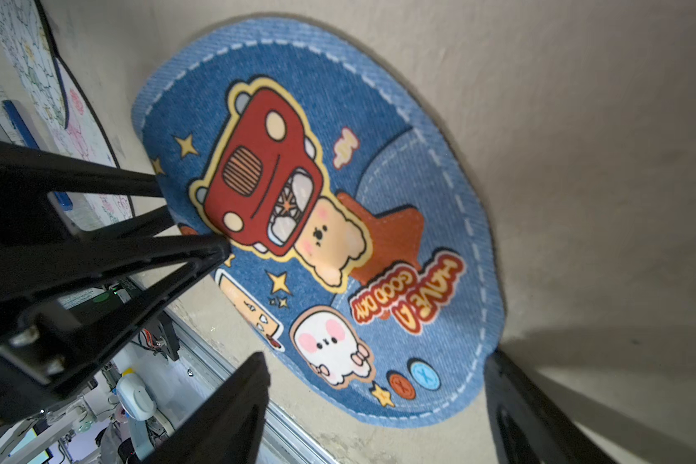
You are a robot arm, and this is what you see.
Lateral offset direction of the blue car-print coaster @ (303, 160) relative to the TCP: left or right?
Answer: Left
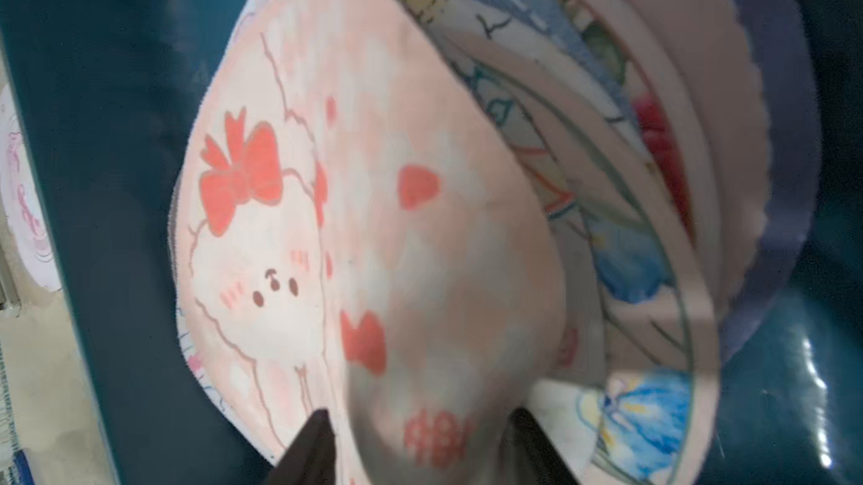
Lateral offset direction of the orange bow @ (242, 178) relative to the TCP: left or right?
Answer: Left
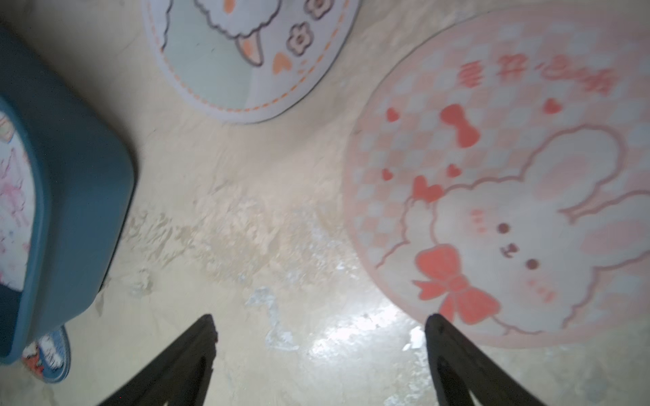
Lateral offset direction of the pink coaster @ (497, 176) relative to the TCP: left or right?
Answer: Right
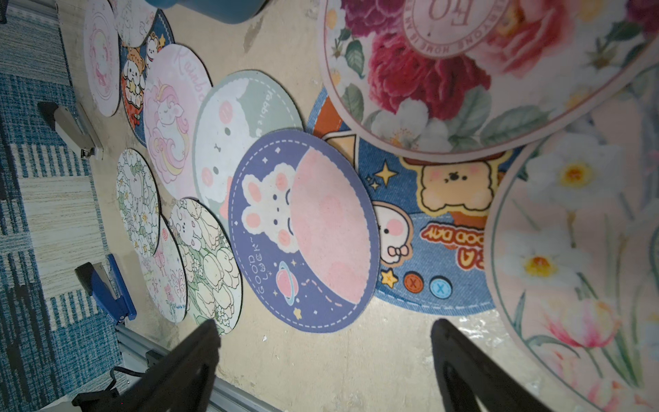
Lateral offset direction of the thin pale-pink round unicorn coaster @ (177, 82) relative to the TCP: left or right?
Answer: Left
